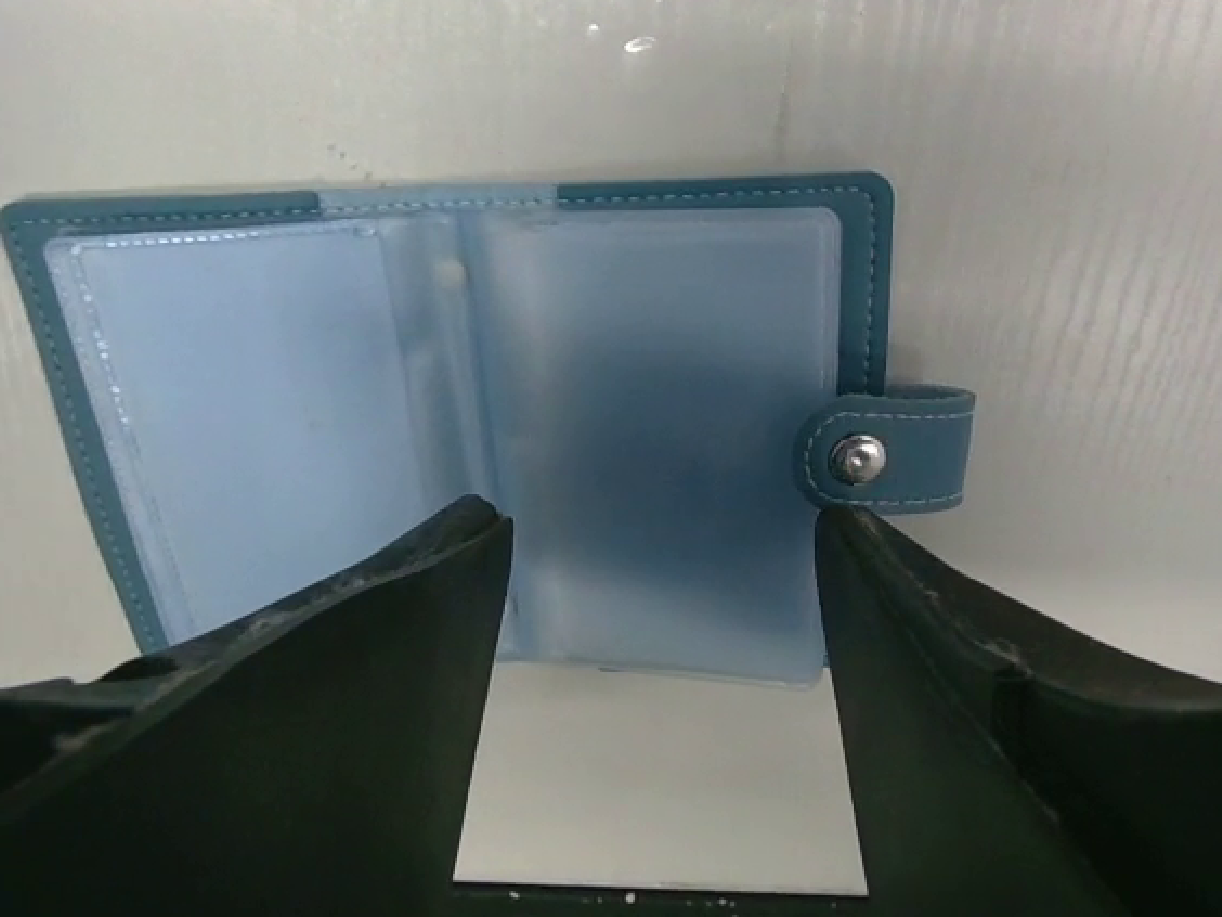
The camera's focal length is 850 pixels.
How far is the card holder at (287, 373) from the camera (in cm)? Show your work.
Real span ~ 17.3 cm
Opposite edges: (70, 450), (966, 425)
Span in pixels = sqrt((966 - 70)**2 + (450 - 425)**2) = 896 px
Distance = focal length * real span / span in pixels = 850 * 17.3 / 896 = 16.4 cm
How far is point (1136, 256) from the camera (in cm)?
16.0
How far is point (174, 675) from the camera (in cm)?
7.1
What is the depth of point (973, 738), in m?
0.074
